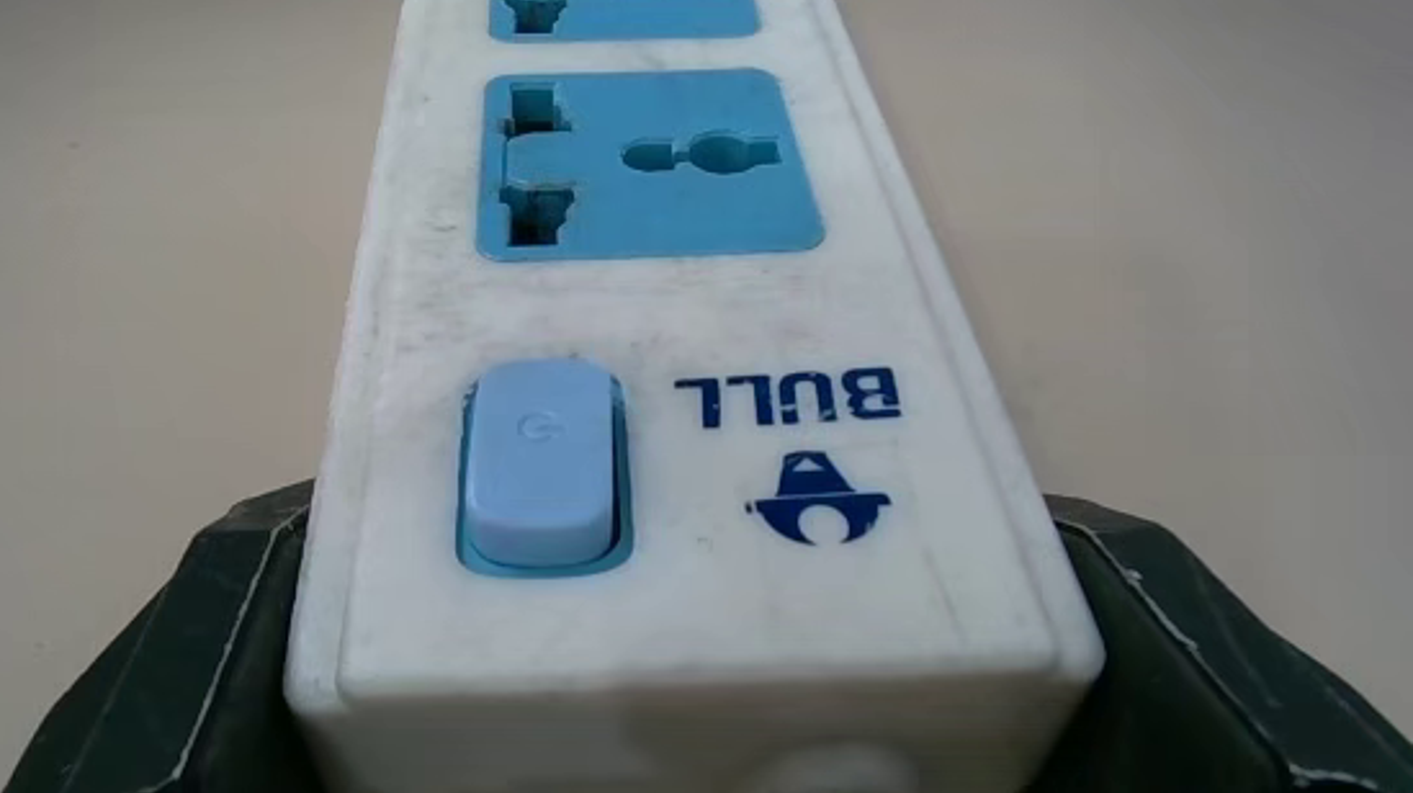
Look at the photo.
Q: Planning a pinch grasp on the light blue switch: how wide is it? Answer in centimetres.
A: 1.0 centimetres
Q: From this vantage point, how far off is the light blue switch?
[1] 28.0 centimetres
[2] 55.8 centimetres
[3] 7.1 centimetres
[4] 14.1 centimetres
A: 3
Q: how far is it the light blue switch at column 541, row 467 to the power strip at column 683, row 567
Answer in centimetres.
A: 1.2 centimetres
